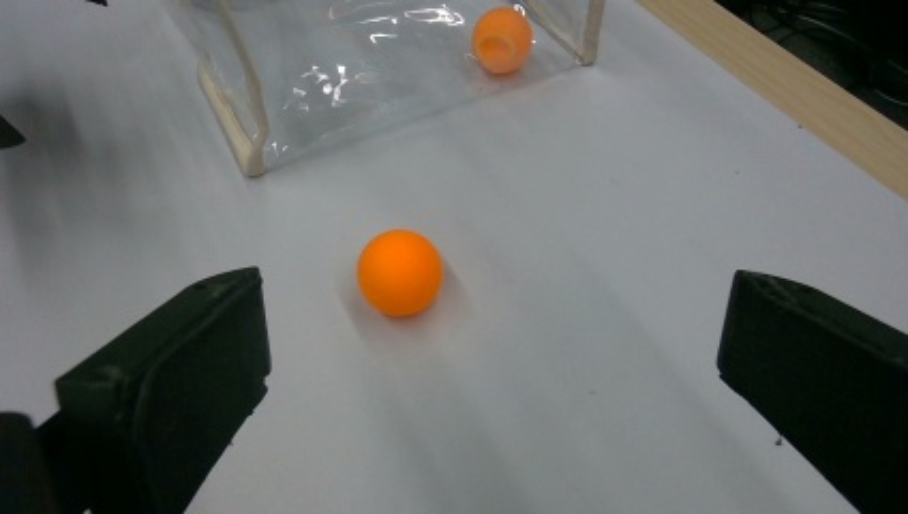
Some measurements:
1. Is the loose ball near [399, 270]'s width under 2cm?
no
2. Find the distance between the loose ball near [399, 270] and the camera. (Unit: cm)
20.1cm
3. Report the depth value at the bag near [354, 65]. (Unit: cm)
32.2cm
